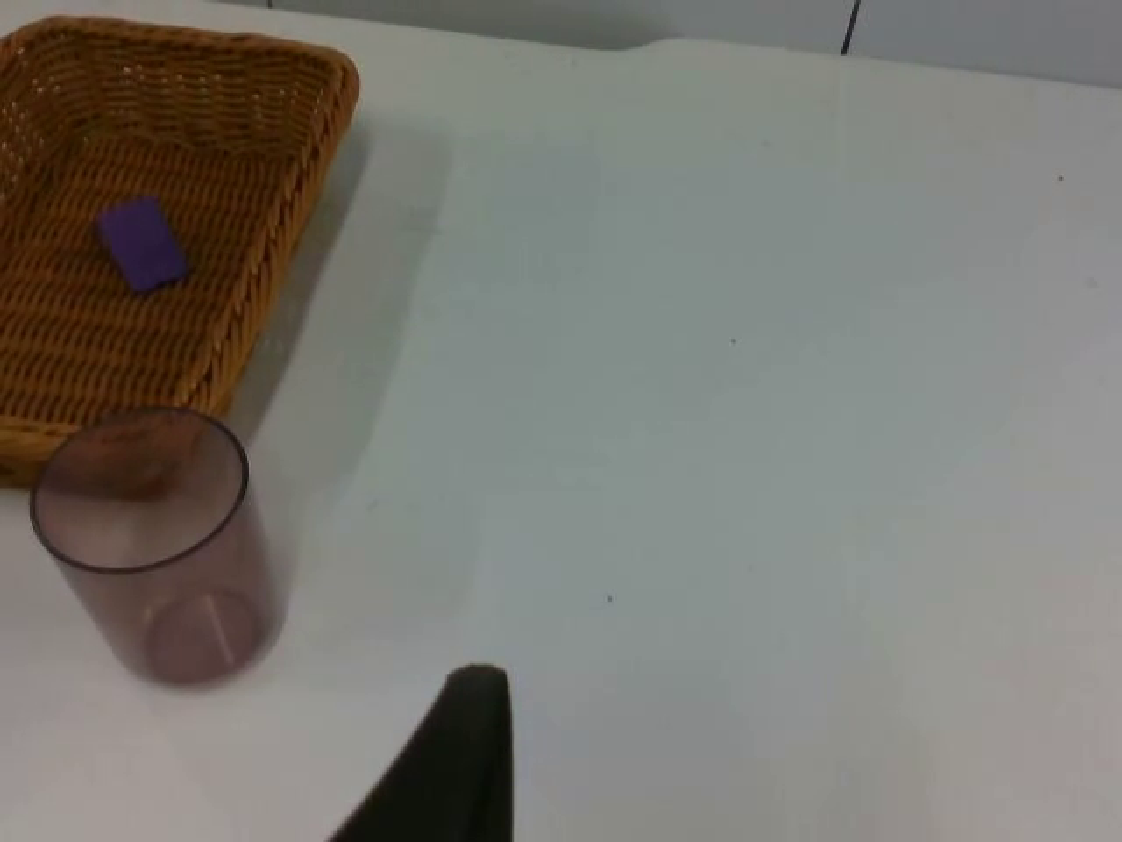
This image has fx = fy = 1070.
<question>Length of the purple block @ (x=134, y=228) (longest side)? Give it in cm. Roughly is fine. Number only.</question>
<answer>4</answer>
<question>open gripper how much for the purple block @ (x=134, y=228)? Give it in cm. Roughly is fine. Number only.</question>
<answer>3</answer>
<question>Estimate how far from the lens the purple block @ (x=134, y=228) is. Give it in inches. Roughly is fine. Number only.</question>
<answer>21</answer>
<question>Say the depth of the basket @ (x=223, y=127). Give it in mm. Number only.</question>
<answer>605</answer>
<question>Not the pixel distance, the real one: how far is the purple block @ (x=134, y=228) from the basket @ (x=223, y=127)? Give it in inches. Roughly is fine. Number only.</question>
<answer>4</answer>
